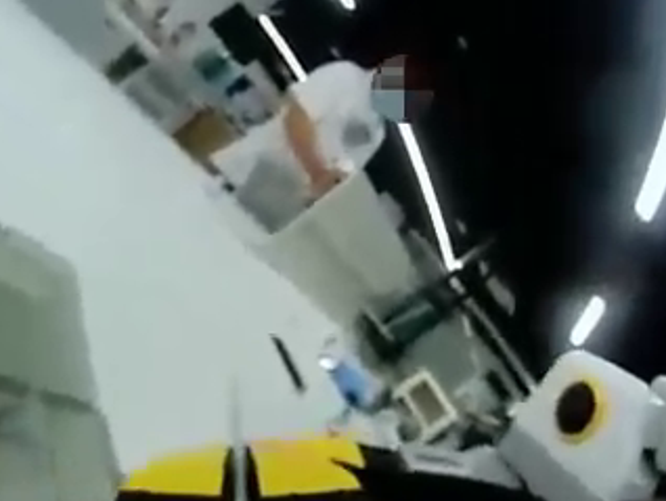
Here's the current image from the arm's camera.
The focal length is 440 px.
Along the camera's viewing axis, the spot at (34, 284) is twenty-five centimetres out.
Out of the spot at (445, 131) and the spot at (153, 131), the one further from the camera is the spot at (445, 131).
Of the spot at (193, 185) and the spot at (191, 380), the more remote from the camera is the spot at (193, 185).
Of the spot at (57, 206) and the spot at (95, 472), the shallower in depth is the spot at (95, 472).
Going straight from the spot at (191, 380) to the spot at (57, 206) covers twenty-four centimetres.
